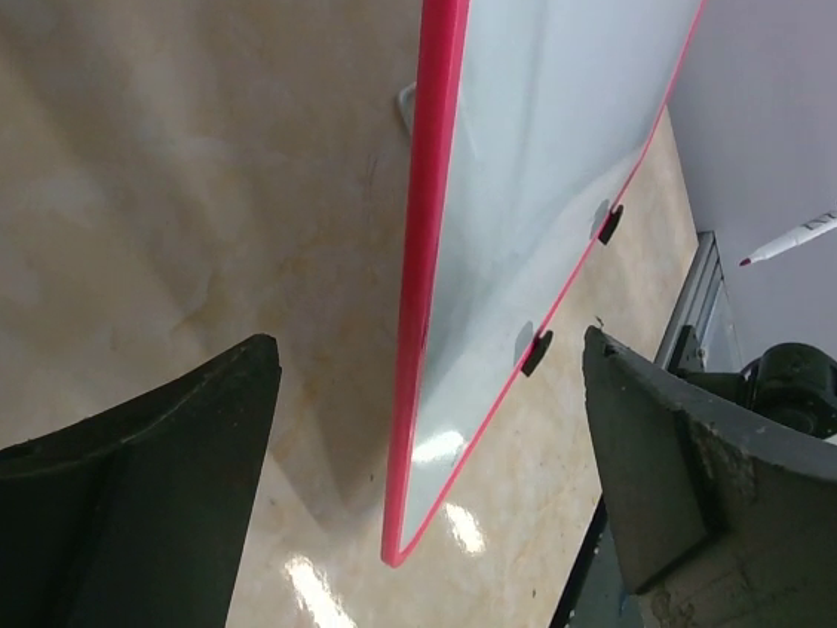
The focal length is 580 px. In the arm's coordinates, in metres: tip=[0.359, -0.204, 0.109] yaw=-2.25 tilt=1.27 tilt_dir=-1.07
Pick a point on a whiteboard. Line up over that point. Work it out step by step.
Whiteboard: at (558, 18)
Going straight down, the gripper lands at: (426, 347)
Offset right in the image: about -0.003 m
Offset up in the image: about 0.074 m
Image right, in the arm's axes = (cos(yaw), sin(yaw)) = (cos(-2.25), sin(-2.25)) = (-0.628, -0.778)
Image up, in the arm's axes = (-sin(yaw), cos(yaw)) = (0.778, -0.628)
Move = offset right * image right + offset up * image up = -0.003 * (-0.628, -0.778) + 0.074 * (0.778, -0.628) = (0.059, -0.044) m
Target = tip + move = (0.359, -0.204) + (0.059, -0.044) = (0.418, -0.248) m
Distance to move = sqrt(0.059^2 + (-0.044)^2) = 0.074 m
Lined up before the move (within 0.02 m)? 0.074 >= 0.02, so no
